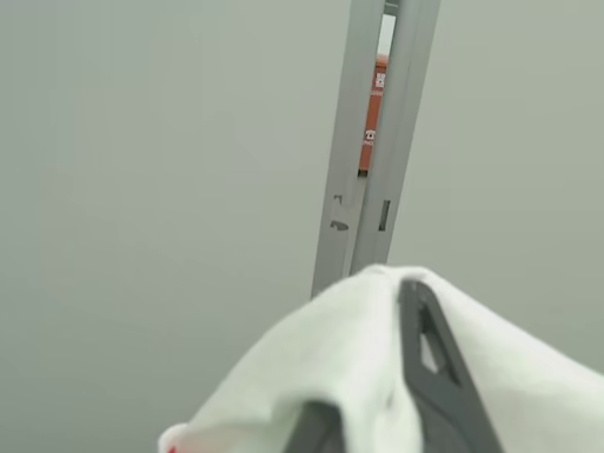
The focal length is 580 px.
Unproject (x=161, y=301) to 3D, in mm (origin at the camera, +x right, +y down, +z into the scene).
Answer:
(-139, 77, 597)

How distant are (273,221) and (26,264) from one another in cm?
23.0

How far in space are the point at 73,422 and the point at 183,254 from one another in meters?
0.224

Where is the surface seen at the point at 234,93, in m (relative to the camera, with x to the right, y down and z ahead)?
(-0.058, -0.120, 0.540)

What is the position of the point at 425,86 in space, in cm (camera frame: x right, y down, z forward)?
(12.4, -13.9, 57.0)

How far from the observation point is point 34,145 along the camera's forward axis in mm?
525

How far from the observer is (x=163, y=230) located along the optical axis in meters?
0.571

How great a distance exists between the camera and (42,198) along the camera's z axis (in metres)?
0.541

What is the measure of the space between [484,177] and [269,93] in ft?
0.817

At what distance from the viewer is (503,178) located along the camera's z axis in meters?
0.620

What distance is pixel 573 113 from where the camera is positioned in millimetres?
607

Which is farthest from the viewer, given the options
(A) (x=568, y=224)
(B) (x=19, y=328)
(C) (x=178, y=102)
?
(A) (x=568, y=224)

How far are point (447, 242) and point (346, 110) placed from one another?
0.193 metres

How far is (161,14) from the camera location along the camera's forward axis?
0.507 m

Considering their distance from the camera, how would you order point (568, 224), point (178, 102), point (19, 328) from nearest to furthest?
point (178, 102)
point (19, 328)
point (568, 224)

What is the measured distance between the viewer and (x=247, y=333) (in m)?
0.627

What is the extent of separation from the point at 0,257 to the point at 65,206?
7.6 centimetres

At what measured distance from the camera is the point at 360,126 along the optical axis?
574 millimetres

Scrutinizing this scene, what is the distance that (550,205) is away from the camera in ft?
2.108

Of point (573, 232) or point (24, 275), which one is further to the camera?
point (573, 232)

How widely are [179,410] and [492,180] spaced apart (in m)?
0.431

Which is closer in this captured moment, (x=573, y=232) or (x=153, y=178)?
(x=153, y=178)

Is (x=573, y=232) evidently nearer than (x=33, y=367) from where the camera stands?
No
